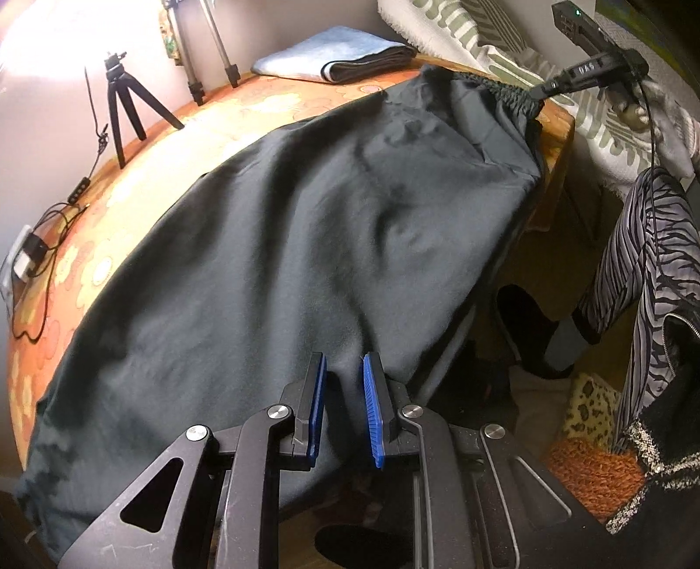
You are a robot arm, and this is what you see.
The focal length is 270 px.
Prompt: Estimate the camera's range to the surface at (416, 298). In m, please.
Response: 0.120 metres

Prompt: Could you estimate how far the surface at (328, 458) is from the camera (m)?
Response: 0.093 metres

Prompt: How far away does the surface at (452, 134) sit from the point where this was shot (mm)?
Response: 171 millimetres

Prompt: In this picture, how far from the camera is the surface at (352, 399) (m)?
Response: 0.105 metres

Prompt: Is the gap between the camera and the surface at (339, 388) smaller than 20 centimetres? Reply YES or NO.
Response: YES

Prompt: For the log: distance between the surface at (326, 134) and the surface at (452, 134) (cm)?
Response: 9.6 centimetres

